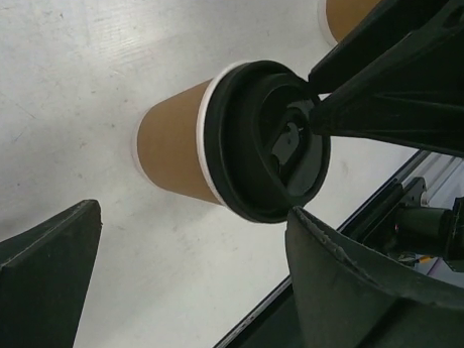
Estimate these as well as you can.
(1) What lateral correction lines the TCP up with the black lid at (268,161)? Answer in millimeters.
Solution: right by 35mm
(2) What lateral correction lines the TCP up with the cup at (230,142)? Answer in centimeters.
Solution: right by 1.7cm
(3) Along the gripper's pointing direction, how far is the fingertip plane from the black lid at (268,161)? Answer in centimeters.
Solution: 4.2cm
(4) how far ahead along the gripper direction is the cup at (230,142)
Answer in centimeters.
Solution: 4.8cm
